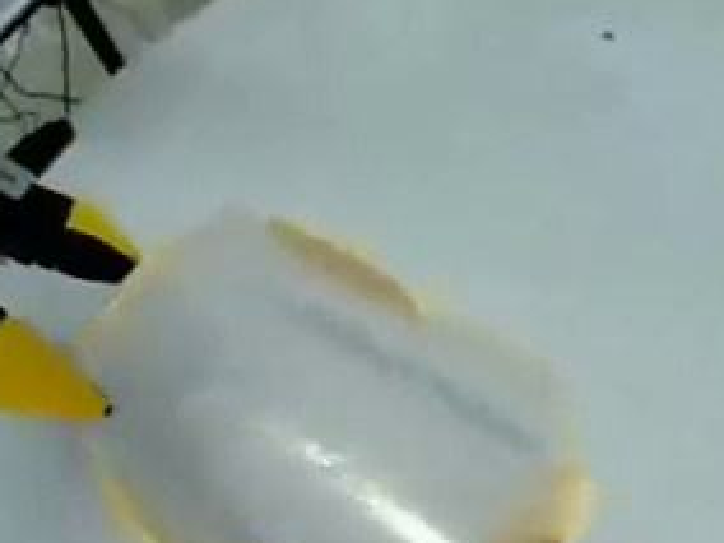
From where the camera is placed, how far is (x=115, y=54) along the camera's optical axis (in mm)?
774

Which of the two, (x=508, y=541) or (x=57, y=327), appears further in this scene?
(x=57, y=327)

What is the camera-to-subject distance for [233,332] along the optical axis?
0.266 meters

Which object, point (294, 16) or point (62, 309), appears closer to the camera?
point (62, 309)

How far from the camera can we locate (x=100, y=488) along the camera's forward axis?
0.775ft

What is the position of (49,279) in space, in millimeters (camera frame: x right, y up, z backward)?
(-234, 0, -357)

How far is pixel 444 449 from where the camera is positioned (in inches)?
7.74

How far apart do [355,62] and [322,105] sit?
5.7 cm

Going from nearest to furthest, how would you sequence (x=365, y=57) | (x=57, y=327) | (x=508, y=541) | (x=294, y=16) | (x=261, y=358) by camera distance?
(x=508, y=541) → (x=261, y=358) → (x=57, y=327) → (x=365, y=57) → (x=294, y=16)

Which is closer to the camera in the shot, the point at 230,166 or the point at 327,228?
the point at 327,228

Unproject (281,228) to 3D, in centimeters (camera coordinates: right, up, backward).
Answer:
(-4.5, 2.5, -30.4)

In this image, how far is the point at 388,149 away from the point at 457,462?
19.5 cm

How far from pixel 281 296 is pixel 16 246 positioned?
13.3 cm

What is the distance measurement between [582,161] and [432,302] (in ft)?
0.383

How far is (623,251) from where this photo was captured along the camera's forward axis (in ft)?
0.756

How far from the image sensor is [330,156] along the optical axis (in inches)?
13.06

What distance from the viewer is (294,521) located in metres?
0.195

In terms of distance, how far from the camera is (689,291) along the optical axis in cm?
20.7

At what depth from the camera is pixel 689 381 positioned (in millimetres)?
184

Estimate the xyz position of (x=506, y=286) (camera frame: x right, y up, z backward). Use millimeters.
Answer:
(65, -6, -237)

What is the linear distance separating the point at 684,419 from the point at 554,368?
5.8cm

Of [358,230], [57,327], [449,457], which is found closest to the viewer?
[449,457]

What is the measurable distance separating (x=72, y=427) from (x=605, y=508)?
10.70 inches
